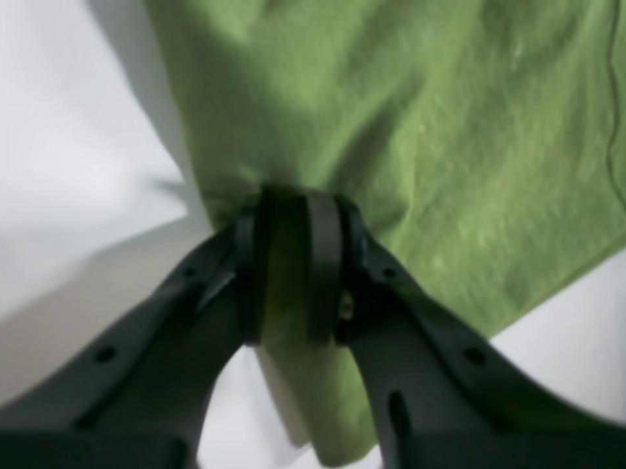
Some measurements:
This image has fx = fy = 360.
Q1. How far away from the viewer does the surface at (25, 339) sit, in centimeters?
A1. 9.5 cm

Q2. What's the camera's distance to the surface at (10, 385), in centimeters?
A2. 9.4 cm

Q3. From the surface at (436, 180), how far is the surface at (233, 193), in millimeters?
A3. 80 mm

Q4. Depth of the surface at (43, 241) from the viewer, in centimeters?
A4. 9.5 cm

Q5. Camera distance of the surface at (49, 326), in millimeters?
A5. 96 mm

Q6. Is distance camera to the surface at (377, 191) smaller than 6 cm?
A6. no

